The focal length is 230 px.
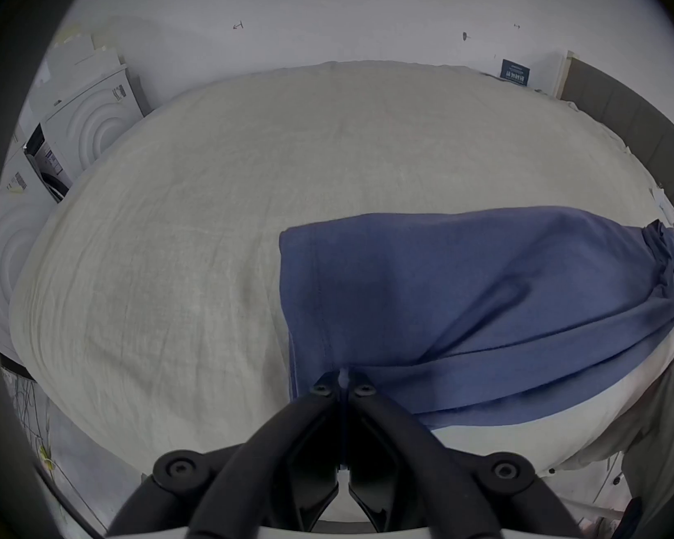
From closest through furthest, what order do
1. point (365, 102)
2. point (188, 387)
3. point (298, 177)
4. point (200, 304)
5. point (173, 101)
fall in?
point (188, 387) < point (200, 304) < point (298, 177) < point (365, 102) < point (173, 101)

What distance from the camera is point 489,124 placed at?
0.897ft

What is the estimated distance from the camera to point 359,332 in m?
0.126

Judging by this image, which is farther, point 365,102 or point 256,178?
point 365,102

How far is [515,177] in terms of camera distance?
20.0 cm

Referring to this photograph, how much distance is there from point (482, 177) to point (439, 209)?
83 millimetres

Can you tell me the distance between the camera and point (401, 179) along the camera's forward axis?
0.199m

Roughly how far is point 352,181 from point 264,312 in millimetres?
136

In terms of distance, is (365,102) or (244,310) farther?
(365,102)

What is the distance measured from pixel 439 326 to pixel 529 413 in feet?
0.292

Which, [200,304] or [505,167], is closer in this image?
[200,304]

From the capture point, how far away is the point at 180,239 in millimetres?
180

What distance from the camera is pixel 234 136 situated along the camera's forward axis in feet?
0.926

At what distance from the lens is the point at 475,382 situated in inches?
4.14

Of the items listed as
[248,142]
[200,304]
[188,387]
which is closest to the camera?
[188,387]

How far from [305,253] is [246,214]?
0.261 ft

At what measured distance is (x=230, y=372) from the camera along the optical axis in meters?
0.119

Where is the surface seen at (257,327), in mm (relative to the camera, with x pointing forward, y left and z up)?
(133, 49, -35)

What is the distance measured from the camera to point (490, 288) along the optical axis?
0.129m

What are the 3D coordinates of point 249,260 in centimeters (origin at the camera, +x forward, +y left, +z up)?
(16.1, 6.3, 0.7)

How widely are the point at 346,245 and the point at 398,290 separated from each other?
0.042 m

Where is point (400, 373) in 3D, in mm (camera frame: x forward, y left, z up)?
(115, -34, -57)

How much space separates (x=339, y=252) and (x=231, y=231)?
97mm
